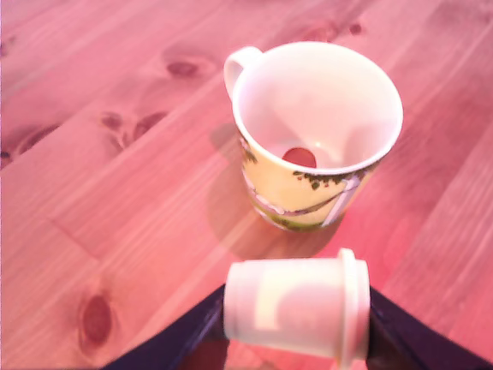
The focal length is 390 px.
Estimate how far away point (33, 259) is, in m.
0.224
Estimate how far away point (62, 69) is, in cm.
28.6
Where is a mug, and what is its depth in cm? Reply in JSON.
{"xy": [318, 110], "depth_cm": 23.7}
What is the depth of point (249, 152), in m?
0.183
